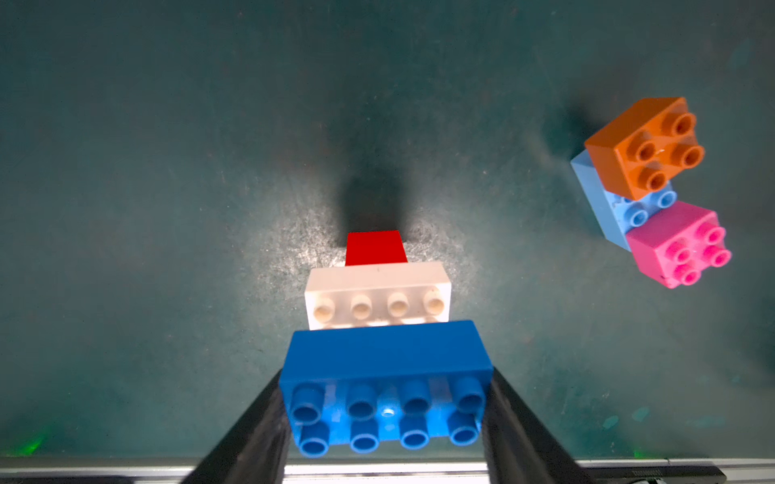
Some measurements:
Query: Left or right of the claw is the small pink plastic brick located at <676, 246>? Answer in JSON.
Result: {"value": "right"}
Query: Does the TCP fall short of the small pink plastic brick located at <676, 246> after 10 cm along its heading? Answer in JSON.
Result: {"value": false}
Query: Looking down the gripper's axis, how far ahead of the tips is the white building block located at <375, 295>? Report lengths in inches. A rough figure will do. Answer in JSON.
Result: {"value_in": 1}
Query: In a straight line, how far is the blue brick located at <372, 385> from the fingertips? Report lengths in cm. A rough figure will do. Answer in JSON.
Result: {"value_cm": 2}
